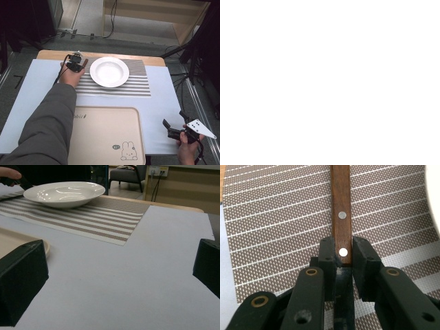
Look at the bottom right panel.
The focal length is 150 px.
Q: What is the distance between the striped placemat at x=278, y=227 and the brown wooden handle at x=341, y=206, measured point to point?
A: Approx. 5.3 centimeters
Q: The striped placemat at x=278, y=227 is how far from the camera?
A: Approx. 11.7 centimeters
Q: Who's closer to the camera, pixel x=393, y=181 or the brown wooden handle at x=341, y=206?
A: The brown wooden handle at x=341, y=206
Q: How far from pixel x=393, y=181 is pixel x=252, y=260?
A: Approx. 13.5 centimeters
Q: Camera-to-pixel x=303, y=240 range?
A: Approx. 11.5 centimeters
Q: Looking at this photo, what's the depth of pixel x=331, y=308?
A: Approx. 8.9 centimeters
